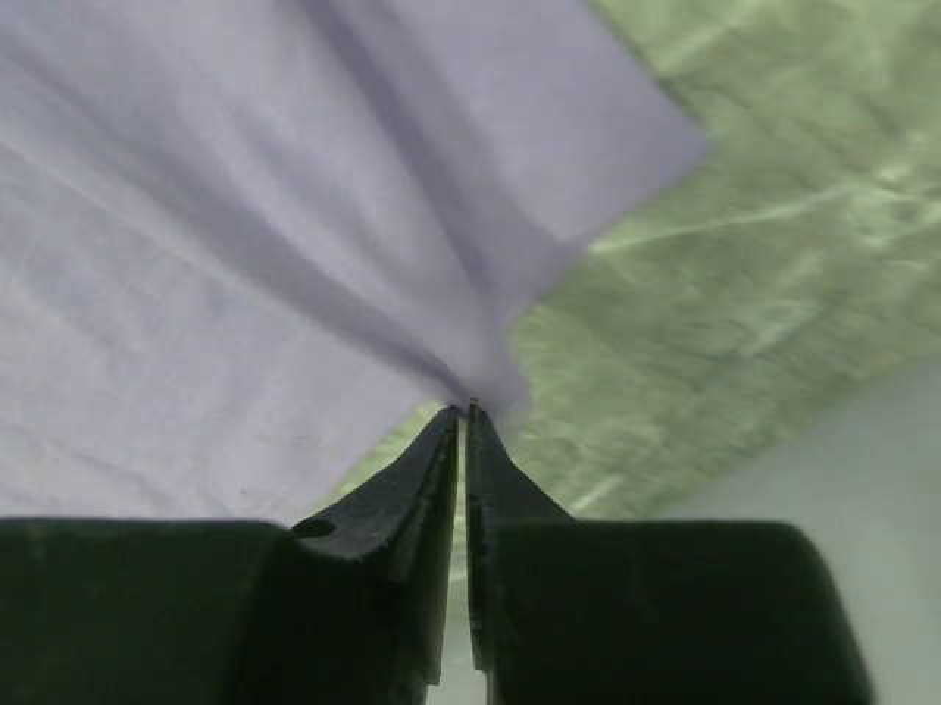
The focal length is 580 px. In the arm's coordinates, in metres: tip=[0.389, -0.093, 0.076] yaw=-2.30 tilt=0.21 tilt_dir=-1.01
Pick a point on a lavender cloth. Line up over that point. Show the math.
Lavender cloth: at (285, 213)
Where the gripper would land: (457, 290)
Error right in the image ~ -0.051 m
Error up in the image ~ 0.031 m
Image right, in the arm's axes = (cos(yaw), sin(yaw)) = (cos(-2.30), sin(-2.30)) = (-0.666, -0.746)
Image up, in the arm's axes = (-sin(yaw), cos(yaw)) = (0.746, -0.666)
Move = error right * image right + error up * image up = -0.051 * (-0.666, -0.746) + 0.031 * (0.746, -0.666) = (0.057, 0.017) m
Goal = tip + move = (0.389, -0.093) + (0.057, 0.017) = (0.446, -0.076) m
Length of the move = sqrt(0.057**2 + 0.017**2) = 0.059 m
Lined up before the move (within 0.02 m)? 0.059 >= 0.02, so no
